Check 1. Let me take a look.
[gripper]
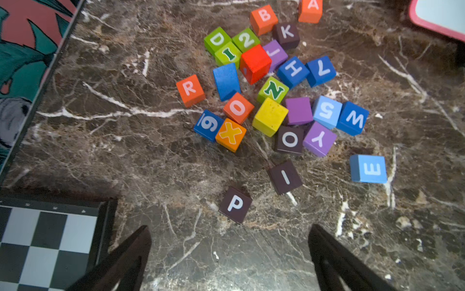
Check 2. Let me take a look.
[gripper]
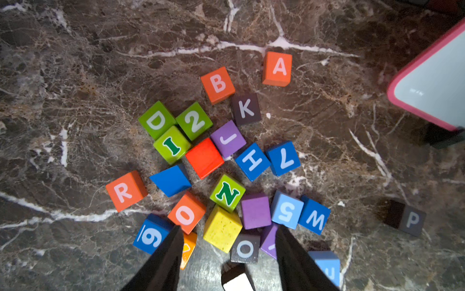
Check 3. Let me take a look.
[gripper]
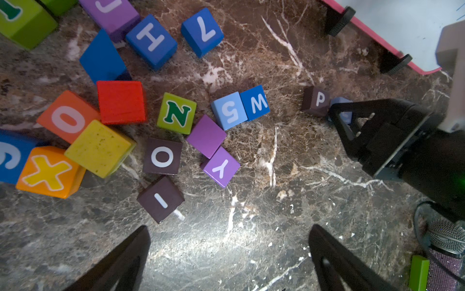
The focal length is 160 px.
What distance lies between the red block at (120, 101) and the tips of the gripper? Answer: 114 millimetres
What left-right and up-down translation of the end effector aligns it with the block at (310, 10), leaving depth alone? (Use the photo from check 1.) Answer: right: 117 millimetres and up: 139 millimetres
